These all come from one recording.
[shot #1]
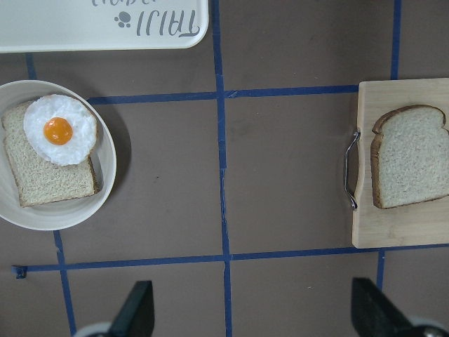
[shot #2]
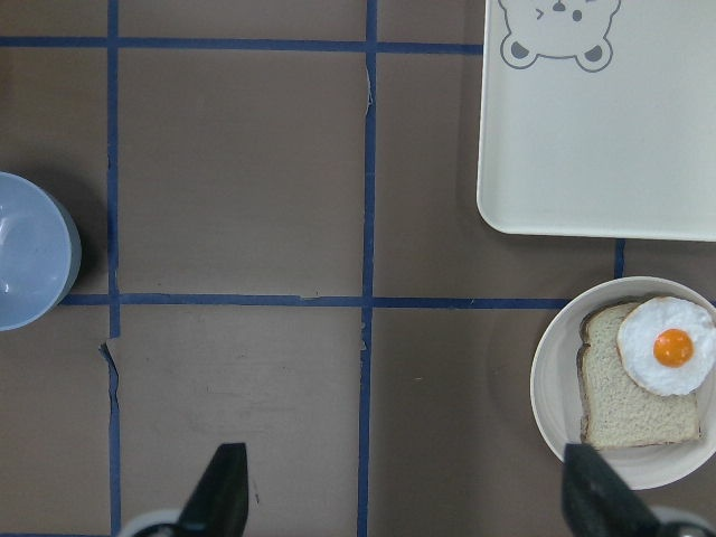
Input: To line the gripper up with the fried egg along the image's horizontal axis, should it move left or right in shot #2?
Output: right
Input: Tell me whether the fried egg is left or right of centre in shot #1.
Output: left
